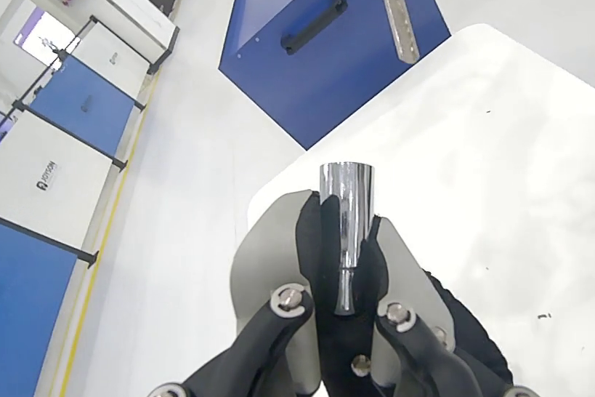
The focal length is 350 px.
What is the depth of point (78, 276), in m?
3.007
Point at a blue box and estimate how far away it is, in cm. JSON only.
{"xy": [307, 33], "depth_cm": 62.7}
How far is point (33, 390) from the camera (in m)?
2.315
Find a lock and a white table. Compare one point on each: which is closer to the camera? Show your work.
Lock: at (345, 214), depth ≈ 11.0 cm
White table: at (556, 187), depth ≈ 39.2 cm
Depths: 11.0 < 39.2
Answer: lock
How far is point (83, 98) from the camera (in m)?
4.074
